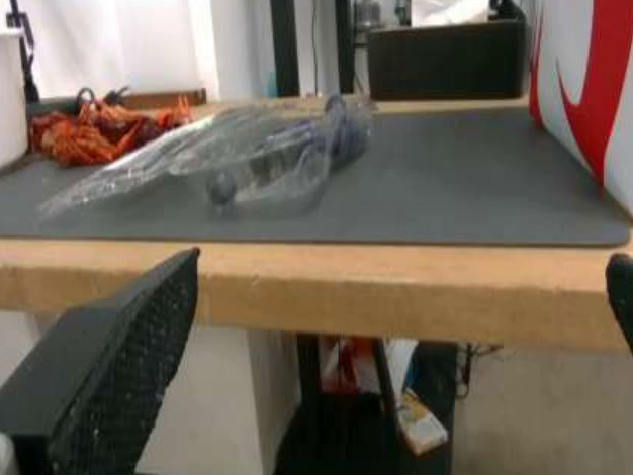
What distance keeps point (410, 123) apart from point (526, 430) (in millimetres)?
1009

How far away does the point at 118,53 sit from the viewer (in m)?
1.001

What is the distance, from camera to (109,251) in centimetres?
29.0

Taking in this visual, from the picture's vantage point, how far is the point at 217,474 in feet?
3.983

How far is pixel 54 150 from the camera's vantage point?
49.5cm

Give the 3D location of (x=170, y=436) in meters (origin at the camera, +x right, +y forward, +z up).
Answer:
(-0.354, 1.222, -0.365)

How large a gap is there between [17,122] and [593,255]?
0.518 m

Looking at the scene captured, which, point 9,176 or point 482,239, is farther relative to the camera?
point 9,176

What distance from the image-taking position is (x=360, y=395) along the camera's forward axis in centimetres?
132.8

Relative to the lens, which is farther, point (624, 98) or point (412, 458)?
point (412, 458)

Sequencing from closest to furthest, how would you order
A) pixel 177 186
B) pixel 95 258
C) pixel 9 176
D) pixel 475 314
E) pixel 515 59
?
pixel 475 314
pixel 95 258
pixel 177 186
pixel 9 176
pixel 515 59

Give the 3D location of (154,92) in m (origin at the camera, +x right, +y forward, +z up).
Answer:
(-0.305, 0.954, 0.205)

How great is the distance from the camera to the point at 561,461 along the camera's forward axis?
3.858 ft

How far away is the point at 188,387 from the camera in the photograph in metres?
1.163

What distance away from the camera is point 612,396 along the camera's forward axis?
134.7 centimetres

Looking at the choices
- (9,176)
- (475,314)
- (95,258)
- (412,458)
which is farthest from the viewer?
(412,458)

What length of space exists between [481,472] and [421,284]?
1.121 metres

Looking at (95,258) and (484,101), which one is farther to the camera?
(484,101)

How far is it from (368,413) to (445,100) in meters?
0.763

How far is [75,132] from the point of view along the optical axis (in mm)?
497

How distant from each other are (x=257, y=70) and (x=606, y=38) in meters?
0.927

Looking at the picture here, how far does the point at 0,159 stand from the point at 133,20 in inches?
20.20

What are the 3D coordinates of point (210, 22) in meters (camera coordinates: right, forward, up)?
(-0.197, 0.941, 0.302)
